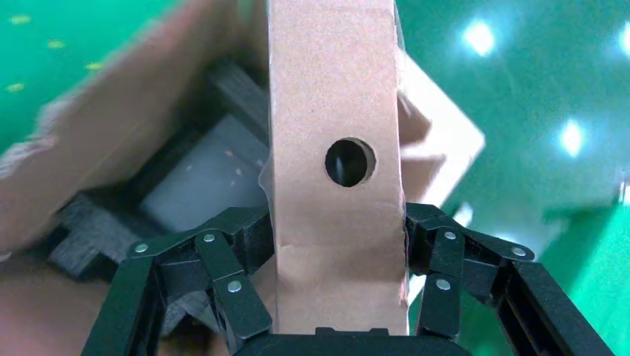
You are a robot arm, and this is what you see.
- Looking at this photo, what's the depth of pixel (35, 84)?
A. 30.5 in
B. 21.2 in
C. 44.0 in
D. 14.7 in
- D
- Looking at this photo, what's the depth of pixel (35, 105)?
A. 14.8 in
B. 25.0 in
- A
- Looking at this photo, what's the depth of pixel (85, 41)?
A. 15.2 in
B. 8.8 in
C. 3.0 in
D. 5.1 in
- A
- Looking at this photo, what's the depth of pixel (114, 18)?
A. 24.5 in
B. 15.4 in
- B
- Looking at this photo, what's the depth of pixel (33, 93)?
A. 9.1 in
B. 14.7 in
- B
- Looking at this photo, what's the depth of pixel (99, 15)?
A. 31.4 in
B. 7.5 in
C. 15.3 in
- C
